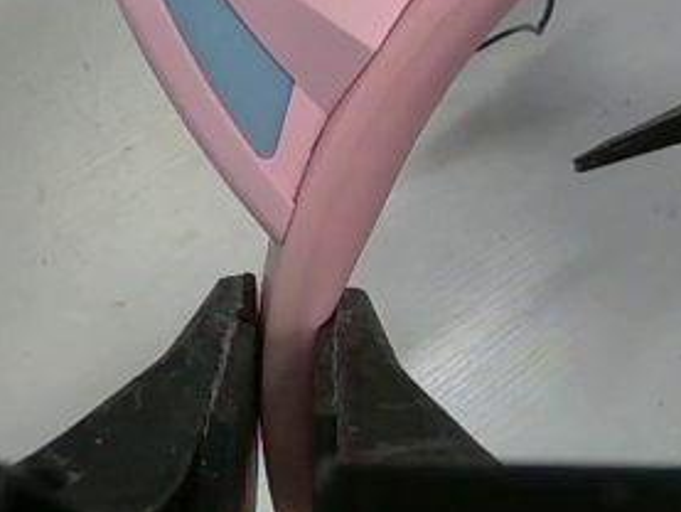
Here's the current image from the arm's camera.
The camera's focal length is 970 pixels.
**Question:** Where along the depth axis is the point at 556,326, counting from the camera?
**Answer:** 43.9 cm

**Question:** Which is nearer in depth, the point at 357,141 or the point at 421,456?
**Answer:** the point at 421,456

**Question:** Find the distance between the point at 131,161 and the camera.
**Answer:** 40.0 cm

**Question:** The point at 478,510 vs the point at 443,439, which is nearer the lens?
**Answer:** the point at 478,510

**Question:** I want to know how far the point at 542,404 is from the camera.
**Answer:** 43.6 cm

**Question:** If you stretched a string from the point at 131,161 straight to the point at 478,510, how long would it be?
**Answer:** 38.0 cm

